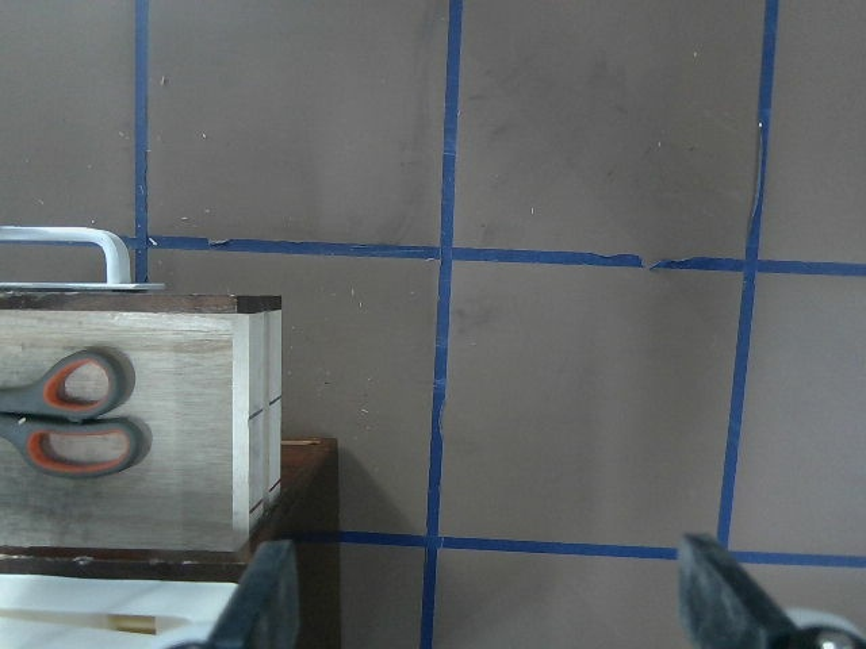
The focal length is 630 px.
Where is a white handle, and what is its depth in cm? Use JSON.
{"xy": [115, 253], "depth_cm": 49.3}
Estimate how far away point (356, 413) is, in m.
0.52
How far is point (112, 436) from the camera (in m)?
0.36
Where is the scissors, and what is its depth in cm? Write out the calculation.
Pixel: (52, 426)
Edges: (58, 363), (82, 477)
Size in the image = sqrt((82 - 58)**2 + (477 - 363)**2) = 116 px
Real size ~ 6.7 cm
Distance from the camera = focal length * real size / size in the image = 630 * 6.7 / 116 = 36.4 cm
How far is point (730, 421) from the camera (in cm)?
50.5
